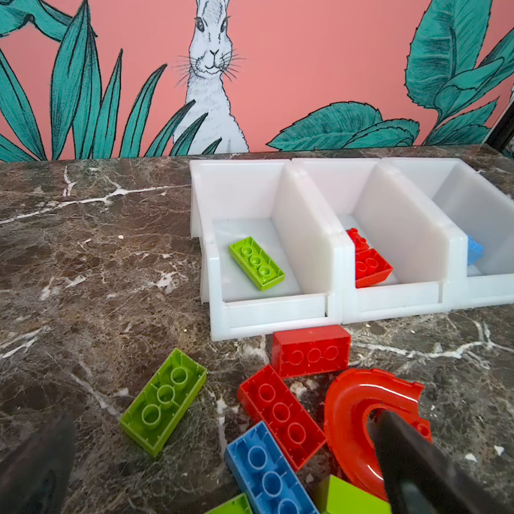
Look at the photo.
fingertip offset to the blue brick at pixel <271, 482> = 0.03m to the right, 0.13m down, 0.06m forward
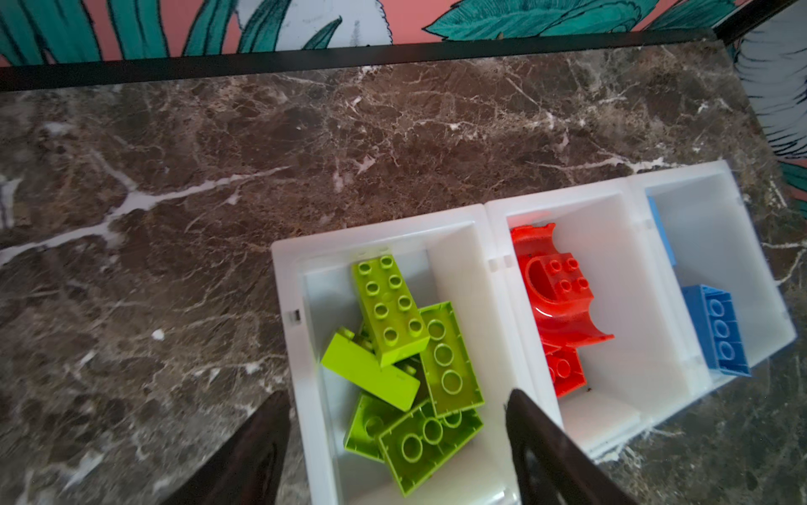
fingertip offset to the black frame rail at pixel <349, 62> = 0.04m to the left, 0.11m up, 0.26m forward
